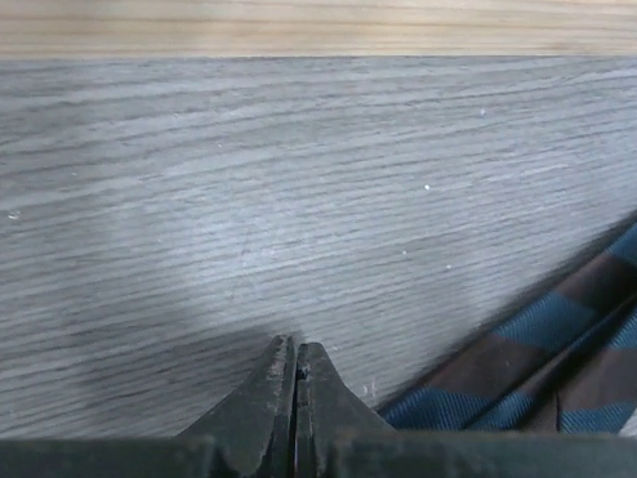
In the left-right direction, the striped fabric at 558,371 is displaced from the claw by 9.1 cm right.
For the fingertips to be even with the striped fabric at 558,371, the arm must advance 1.9 cm.
